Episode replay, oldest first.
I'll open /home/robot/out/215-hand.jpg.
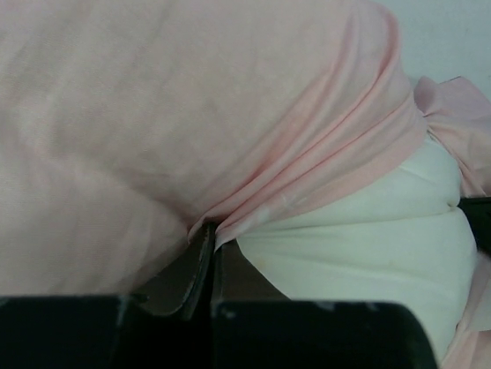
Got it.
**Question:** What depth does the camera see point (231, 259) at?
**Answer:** 10.1 centimeters

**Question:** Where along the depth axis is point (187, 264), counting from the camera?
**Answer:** 9.7 centimeters

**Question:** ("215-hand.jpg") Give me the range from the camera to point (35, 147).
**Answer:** 14.6 centimeters

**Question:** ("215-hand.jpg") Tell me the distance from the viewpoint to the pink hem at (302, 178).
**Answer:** 17.8 centimeters

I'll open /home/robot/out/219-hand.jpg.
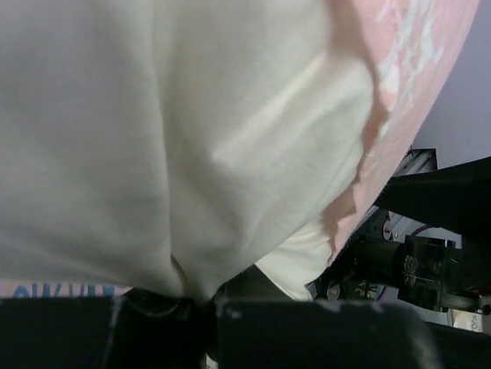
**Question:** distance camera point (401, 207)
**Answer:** 22.6 centimeters

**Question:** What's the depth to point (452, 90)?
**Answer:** 61.4 centimeters

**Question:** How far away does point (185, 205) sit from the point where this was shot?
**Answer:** 8.5 centimeters

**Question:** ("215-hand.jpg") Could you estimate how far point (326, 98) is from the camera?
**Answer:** 18.1 centimeters

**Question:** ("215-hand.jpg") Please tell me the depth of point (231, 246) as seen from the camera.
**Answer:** 11.4 centimeters

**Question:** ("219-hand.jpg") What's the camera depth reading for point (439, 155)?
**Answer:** 67.6 centimeters

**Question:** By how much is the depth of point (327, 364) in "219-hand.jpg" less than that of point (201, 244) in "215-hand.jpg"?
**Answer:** 8.6 centimeters

